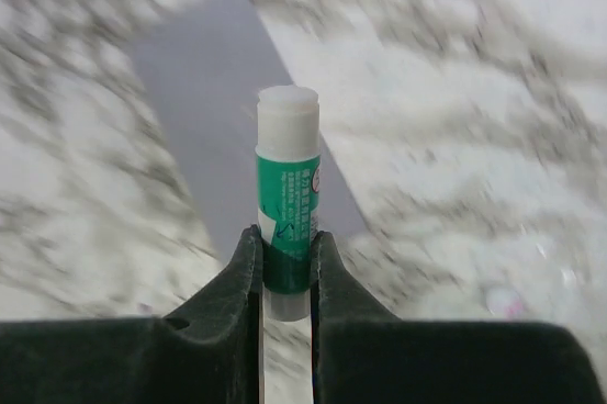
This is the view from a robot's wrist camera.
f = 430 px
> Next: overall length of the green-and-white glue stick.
3.0 inches
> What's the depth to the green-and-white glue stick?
4.7 inches
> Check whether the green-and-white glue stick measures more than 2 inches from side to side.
no
